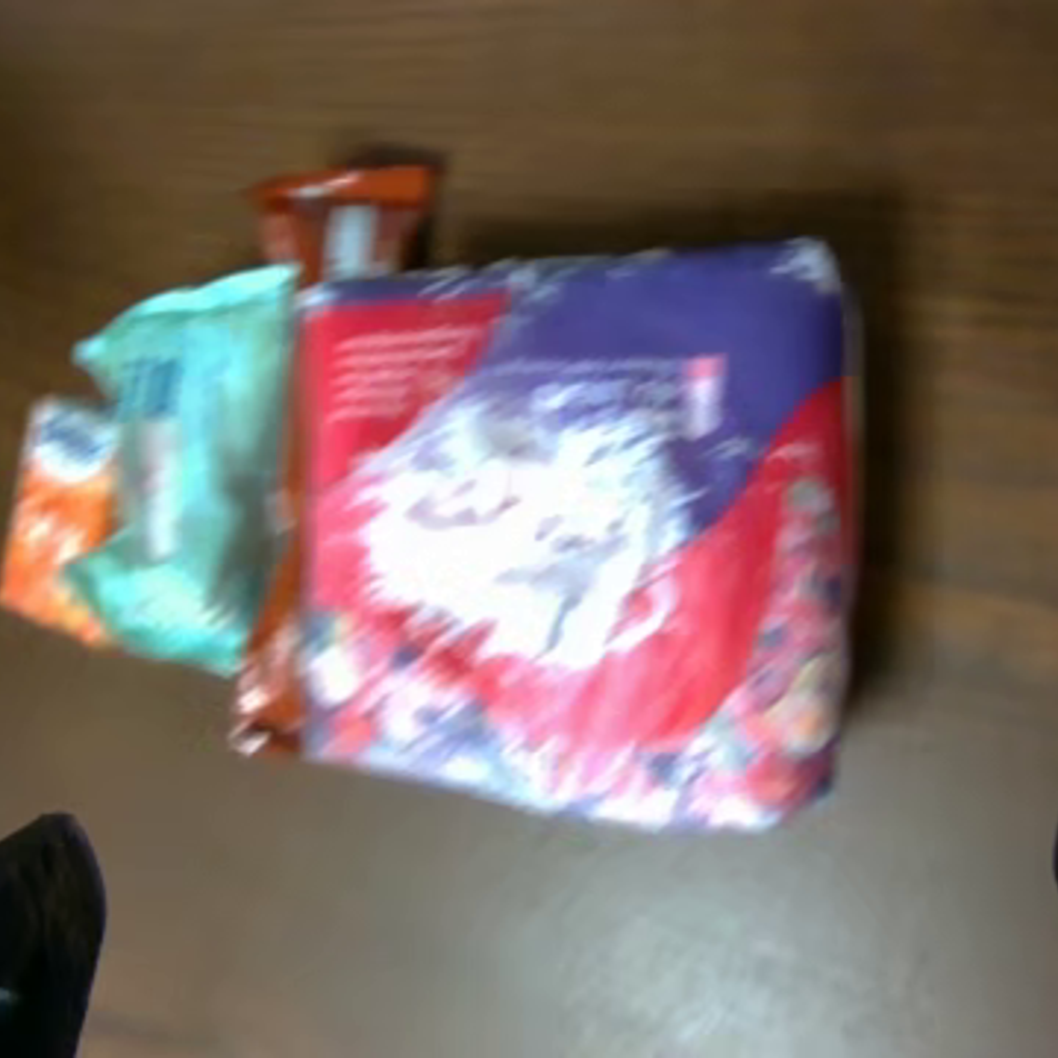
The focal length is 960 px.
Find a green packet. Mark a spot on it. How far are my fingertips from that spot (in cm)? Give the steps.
Where the fingertips would meet: pixel (547, 874), depth ≈ 9.5 cm
Green packet: pixel (189, 357), depth ≈ 27.4 cm
Ahead = object depth - fingertip depth = 27.4 - 9.5 = 17.9 cm
Right of the fingertips ≈ -10.4 cm
Down from the fingertips ≈ -8.3 cm
Distance = sqrt(ahead^2 + right^2 + down^2) = sqrt(17.9^2 + (-10.4)^2 + (-8.3)^2) = 22.3 cm
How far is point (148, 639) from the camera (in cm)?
28.9
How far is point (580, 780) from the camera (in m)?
0.205
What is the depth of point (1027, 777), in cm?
21.6
